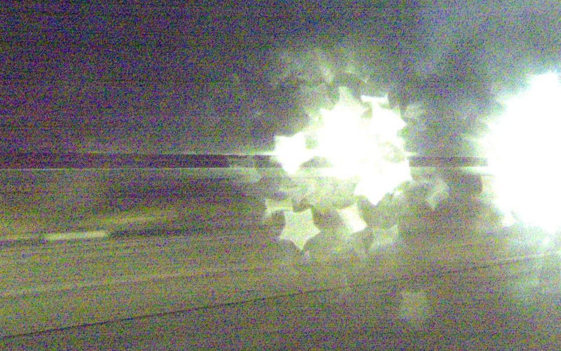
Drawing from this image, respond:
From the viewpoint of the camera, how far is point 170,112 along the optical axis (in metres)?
35.4

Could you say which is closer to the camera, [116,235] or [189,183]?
[116,235]

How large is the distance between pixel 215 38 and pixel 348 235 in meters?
28.8

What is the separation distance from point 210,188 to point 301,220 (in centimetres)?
192

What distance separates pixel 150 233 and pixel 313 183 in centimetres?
370

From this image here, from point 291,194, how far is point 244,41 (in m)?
25.5

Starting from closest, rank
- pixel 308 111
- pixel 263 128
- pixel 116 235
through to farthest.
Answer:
pixel 116 235 < pixel 263 128 < pixel 308 111

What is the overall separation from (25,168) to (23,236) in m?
2.87

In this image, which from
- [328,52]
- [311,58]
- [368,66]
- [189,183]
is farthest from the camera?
[311,58]

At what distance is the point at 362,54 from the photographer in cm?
5164

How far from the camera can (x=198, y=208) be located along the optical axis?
978 centimetres

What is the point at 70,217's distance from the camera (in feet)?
29.0

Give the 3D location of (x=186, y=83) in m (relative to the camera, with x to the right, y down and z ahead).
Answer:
(-7.15, -6.83, 38.71)

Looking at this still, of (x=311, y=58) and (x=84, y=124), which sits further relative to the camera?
(x=311, y=58)

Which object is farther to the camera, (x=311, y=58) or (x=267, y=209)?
(x=311, y=58)

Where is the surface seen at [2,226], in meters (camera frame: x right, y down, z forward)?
(-4.27, 0.75, 8.30)

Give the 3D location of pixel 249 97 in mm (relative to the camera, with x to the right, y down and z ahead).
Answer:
(-2624, -6556, 43253)

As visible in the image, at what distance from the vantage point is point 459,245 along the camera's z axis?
23.5 ft

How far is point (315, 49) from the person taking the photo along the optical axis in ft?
199

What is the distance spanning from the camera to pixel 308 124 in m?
47.0

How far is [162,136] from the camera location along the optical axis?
3424cm

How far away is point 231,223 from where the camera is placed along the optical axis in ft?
31.4

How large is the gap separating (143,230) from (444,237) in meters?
5.19
